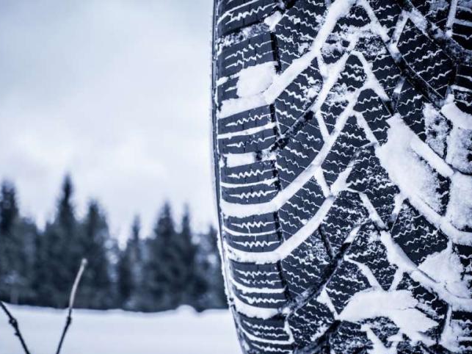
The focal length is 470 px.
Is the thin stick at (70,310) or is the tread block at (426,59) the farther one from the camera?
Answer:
I'd go with the thin stick.
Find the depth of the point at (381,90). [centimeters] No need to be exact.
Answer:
That's 29 cm.
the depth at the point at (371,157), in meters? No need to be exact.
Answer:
0.29 m from the camera.
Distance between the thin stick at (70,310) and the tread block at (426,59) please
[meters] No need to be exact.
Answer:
Somewhere around 0.42 m.
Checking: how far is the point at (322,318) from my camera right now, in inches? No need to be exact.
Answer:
It's 12 in away.
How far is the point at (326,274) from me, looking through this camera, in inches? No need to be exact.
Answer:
That's 12 in.
